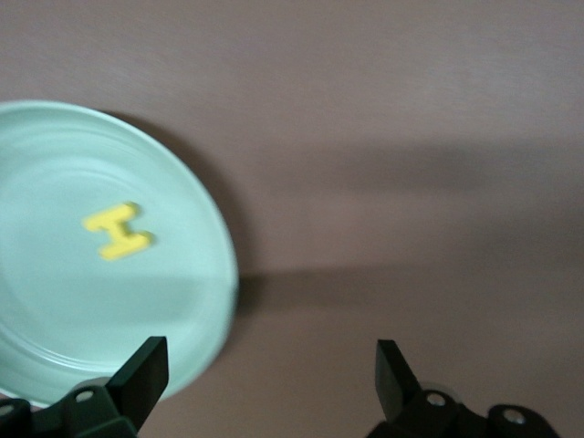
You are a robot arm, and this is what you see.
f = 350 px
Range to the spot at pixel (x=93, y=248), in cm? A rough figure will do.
Estimated at 23 cm.
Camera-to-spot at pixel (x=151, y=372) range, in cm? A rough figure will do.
Depth: 13 cm.
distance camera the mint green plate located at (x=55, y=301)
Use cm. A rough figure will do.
Approximately 24 cm.
